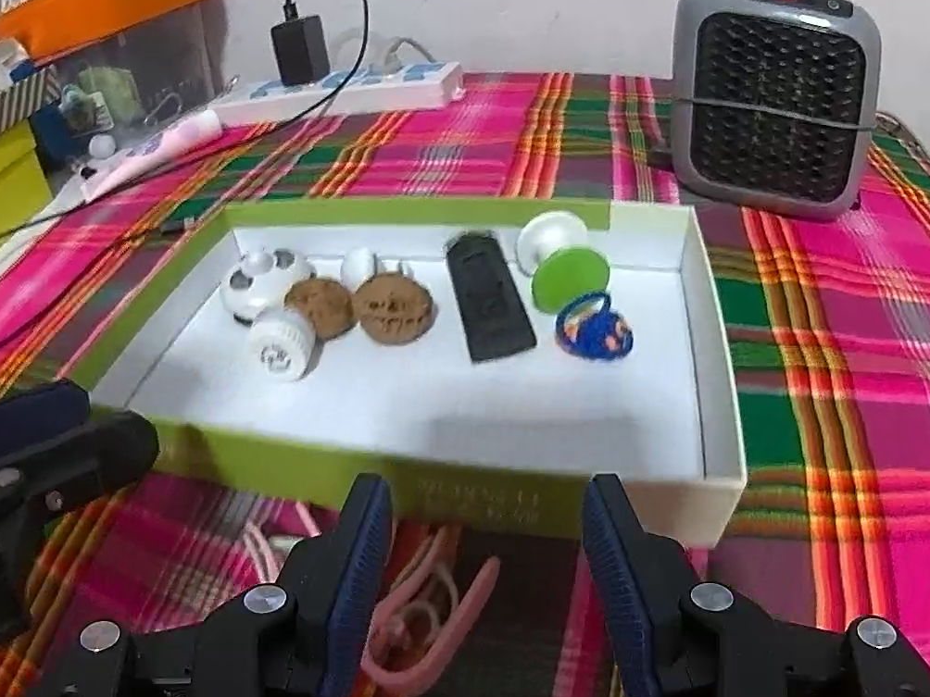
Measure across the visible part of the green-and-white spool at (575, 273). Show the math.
Actual size ≈ 3.4 cm
Edges: (531, 293), (606, 259)
Apparent size = √((606 − 531)² + (293 − 259)²) = 82 px
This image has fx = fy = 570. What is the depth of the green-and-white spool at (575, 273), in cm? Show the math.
Distance from the camera = focal length × actual size / apparent size = 570 × 3.4 / 82 = 23.6 cm
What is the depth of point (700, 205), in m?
0.30
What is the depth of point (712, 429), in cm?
17.4
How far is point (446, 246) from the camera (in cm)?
25.6
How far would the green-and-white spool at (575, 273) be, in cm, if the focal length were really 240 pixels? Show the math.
Distance from the camera = focal length × actual size / apparent size = 240 × 3.4 / 82 = 10.0 cm
